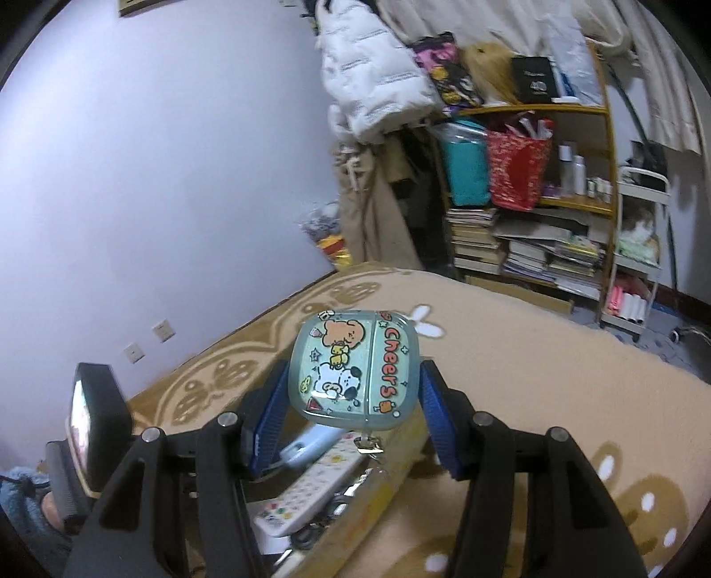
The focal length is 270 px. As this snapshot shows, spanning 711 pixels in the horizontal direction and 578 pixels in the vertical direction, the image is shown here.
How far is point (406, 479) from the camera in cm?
21.9

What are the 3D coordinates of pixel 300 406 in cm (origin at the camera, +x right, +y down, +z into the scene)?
(-2.2, 4.5, 10.3)

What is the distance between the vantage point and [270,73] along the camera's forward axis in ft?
3.195

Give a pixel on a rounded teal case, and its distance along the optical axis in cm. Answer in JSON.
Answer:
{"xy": [355, 369], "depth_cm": 10.5}

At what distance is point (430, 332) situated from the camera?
382 mm

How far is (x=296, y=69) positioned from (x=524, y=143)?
1160mm

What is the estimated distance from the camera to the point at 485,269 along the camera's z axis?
1031 millimetres

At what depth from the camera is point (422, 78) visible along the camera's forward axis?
1.993 feet

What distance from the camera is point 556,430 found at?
0.061 m

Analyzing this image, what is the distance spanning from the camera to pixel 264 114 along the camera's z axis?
1.040 metres

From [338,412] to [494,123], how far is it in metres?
1.002

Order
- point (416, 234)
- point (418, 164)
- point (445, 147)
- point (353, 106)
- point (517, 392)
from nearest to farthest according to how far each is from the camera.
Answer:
point (517, 392), point (353, 106), point (445, 147), point (418, 164), point (416, 234)

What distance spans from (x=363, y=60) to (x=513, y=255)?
0.873m

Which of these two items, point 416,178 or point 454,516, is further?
point 416,178

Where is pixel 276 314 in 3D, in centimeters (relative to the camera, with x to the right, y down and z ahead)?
(-16.8, 4.1, 57.9)

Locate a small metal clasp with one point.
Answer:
[369, 447]

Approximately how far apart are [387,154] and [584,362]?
1028mm

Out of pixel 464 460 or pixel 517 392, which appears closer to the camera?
pixel 464 460

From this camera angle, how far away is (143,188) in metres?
0.843
